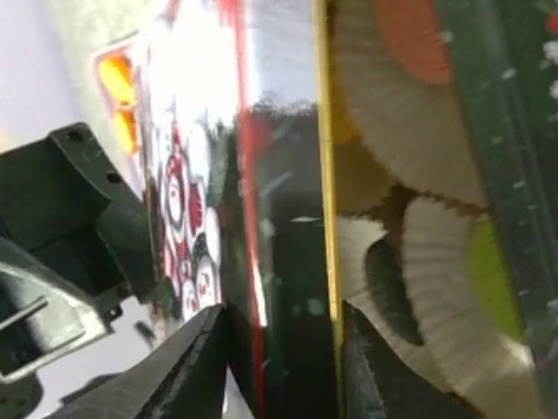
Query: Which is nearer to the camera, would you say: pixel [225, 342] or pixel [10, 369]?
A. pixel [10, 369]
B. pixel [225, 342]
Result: B. pixel [225, 342]
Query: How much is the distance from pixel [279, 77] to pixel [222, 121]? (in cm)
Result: 2.1 cm
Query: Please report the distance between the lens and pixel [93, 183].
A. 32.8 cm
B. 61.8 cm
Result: A. 32.8 cm
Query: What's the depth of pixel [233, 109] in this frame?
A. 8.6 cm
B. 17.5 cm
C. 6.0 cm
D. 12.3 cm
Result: D. 12.3 cm
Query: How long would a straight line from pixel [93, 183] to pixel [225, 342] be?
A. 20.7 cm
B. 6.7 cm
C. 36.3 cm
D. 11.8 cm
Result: A. 20.7 cm
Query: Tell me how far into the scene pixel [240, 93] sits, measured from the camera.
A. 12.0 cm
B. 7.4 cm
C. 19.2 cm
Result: A. 12.0 cm
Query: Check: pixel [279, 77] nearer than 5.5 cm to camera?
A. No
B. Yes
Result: A. No
